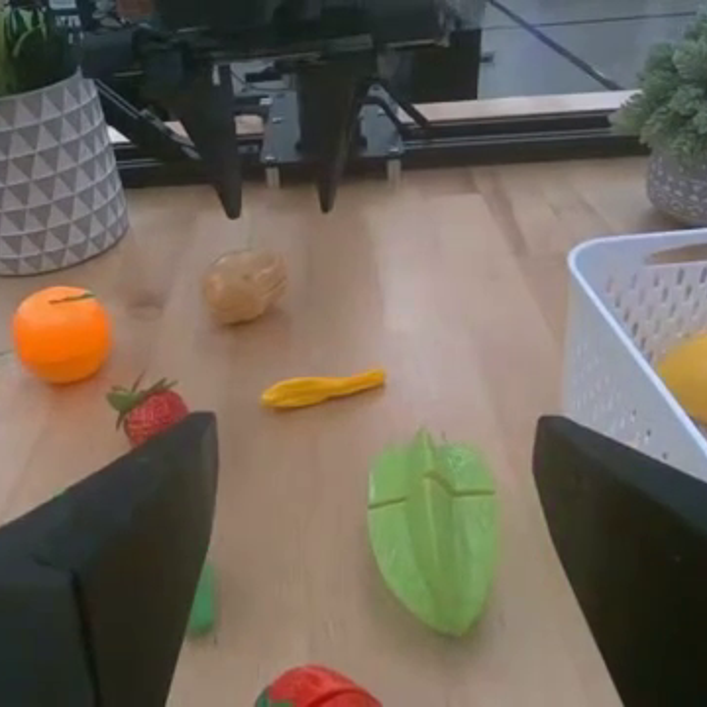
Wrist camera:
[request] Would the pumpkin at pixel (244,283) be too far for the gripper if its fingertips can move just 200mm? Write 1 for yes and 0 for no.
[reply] 1
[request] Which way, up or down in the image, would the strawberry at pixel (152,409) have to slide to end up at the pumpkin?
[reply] up
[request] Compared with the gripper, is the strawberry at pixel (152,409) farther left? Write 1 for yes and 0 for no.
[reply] 1
